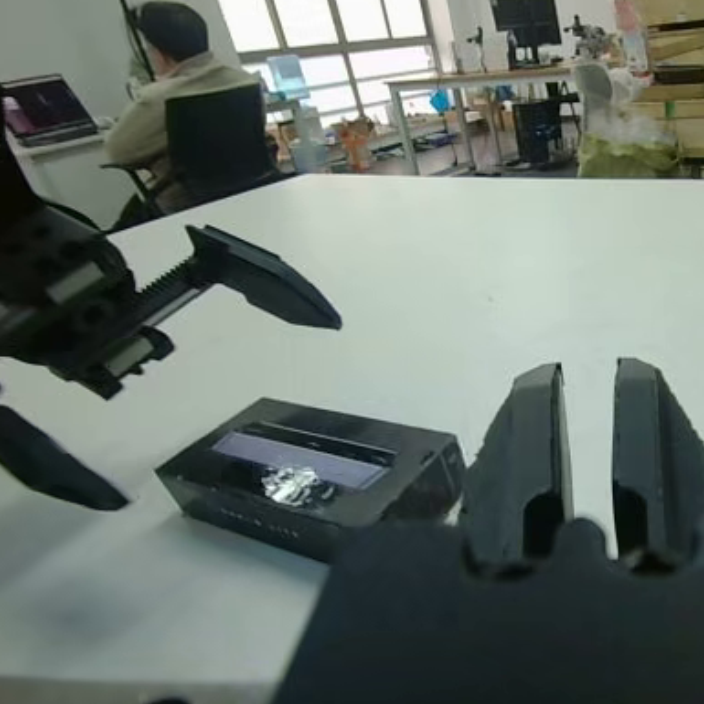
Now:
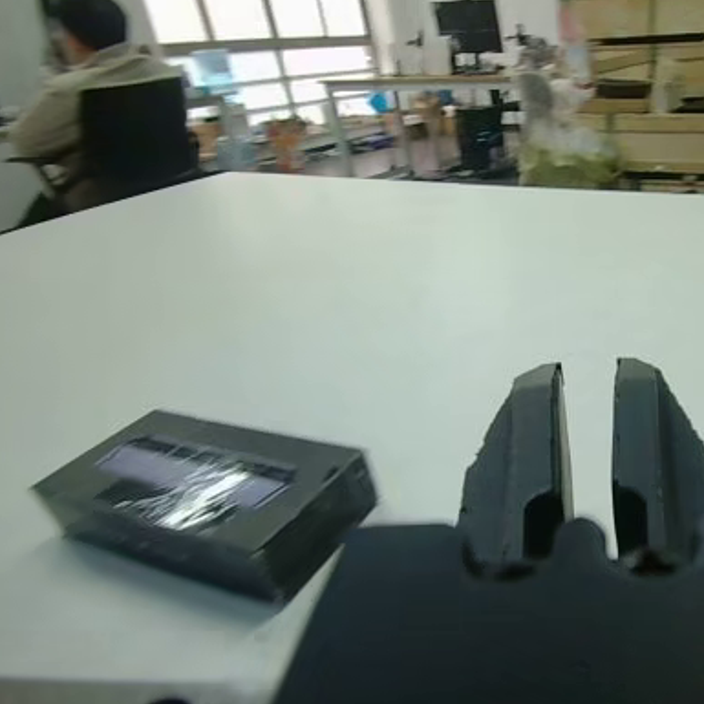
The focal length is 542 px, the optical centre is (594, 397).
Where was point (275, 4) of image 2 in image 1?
[341, 9]
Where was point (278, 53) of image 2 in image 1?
[346, 57]
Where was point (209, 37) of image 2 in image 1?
[281, 44]
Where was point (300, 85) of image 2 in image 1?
[367, 86]
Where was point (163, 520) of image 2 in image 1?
[274, 500]
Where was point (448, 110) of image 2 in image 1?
[507, 105]
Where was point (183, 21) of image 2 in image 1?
[258, 29]
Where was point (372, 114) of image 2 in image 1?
[434, 112]
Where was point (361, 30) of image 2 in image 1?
[422, 30]
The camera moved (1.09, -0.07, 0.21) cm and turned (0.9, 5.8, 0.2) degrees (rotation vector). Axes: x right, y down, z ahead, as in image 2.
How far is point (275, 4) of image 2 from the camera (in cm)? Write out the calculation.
Match in image 1: (341, 9)
Lens distortion: small
Corrected for the turn = (341, 9) rotated by (-0.9, -5.8, -0.2) degrees = (273, 2)
Disparity in x = 273 − 275 = -2 px, too small to triangulate
Depth by eye ≈ 368.6 cm
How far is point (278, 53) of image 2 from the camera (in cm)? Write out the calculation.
Match in image 1: (346, 57)
Lens distortion: small
Corrected for the turn = (346, 57) rotated by (-0.9, -5.8, -0.2) degrees = (278, 52)
Disparity in y = 52 − 53 = -1 px, too small to triangulate
Depth by eye ≈ 375.8 cm
